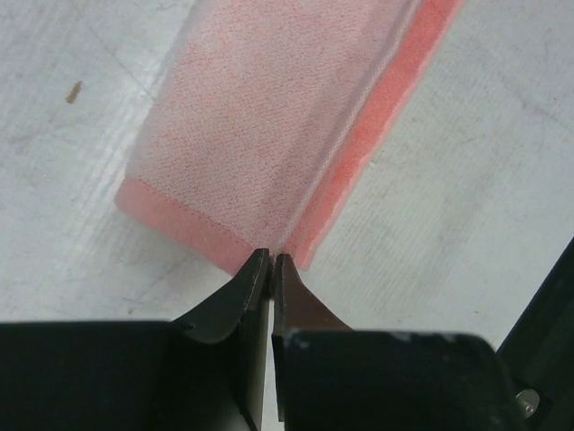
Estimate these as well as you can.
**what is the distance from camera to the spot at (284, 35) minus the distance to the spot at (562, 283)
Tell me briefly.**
Approximately -9.6 centimetres.

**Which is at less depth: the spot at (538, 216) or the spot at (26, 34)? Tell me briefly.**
the spot at (26, 34)

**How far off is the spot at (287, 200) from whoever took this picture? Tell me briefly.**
Roughly 20.9 centimetres.

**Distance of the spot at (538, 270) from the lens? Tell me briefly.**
The camera is 27.7 centimetres from the spot at (538, 270).

